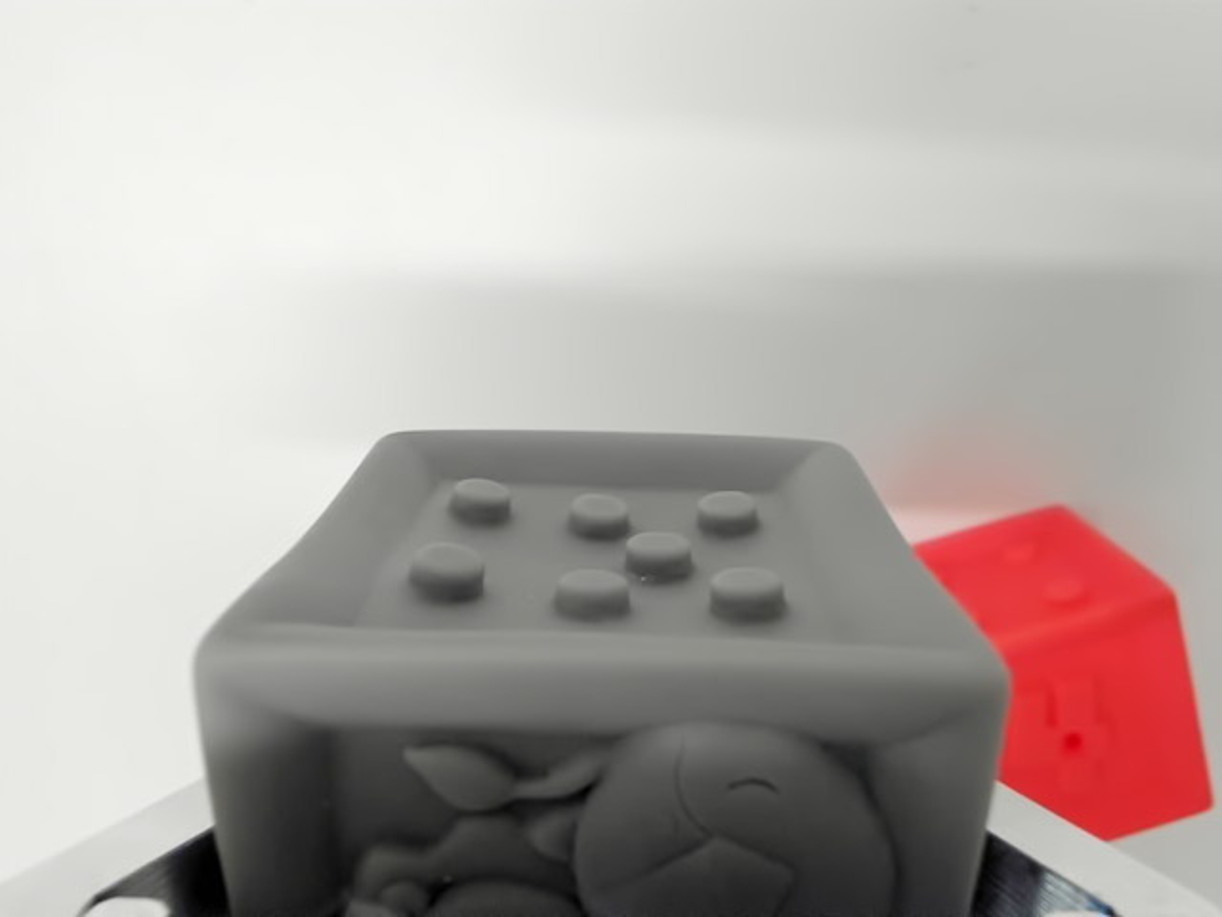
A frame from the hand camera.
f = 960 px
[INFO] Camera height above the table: 0.223 metres
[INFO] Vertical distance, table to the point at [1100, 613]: 0.050 metres
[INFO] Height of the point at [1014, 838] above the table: 0.153 metres
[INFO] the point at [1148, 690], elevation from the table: 0.050 metres
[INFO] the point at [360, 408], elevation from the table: 0.000 metres
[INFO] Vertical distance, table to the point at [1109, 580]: 0.041 metres
